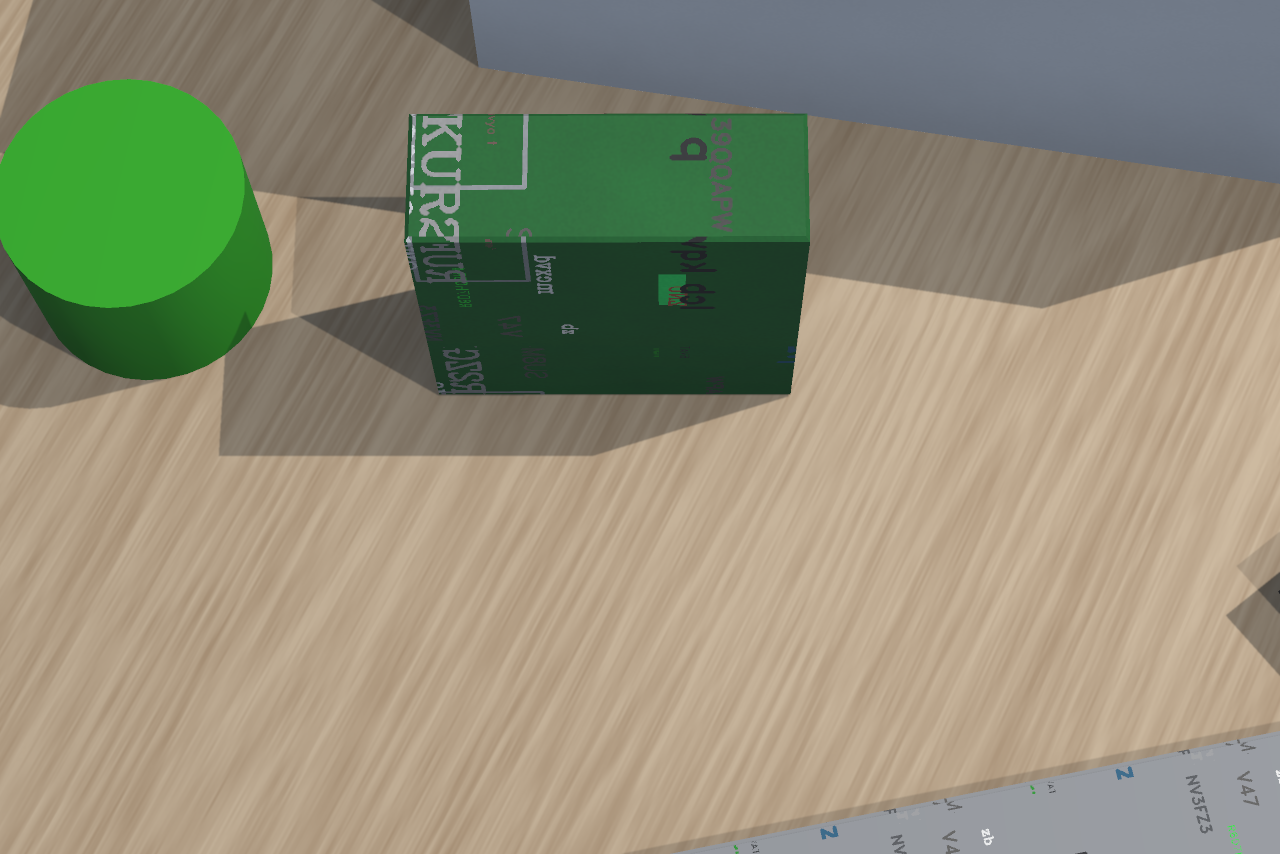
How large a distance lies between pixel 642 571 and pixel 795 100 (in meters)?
0.11

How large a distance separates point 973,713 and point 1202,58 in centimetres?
13.7

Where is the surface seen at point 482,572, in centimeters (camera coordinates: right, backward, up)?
(-3.2, -52.6, -3.0)

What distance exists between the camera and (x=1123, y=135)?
1.790ft

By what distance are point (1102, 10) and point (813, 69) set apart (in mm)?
68

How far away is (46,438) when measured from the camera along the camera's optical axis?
21.14 inches

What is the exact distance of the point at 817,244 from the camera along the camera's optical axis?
0.55 m

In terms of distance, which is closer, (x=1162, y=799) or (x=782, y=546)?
(x=1162, y=799)

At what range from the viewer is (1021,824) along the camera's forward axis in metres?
0.48

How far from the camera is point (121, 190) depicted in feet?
1.68

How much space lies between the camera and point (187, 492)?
1.748ft

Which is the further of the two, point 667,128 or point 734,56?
point 734,56

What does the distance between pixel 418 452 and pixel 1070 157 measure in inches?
6.04

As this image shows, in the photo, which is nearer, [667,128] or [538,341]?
[667,128]

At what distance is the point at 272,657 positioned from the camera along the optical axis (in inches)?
20.49

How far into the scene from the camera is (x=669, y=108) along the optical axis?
1.843 ft

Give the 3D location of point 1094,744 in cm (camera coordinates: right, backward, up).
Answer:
(9.0, -51.3, -6.3)
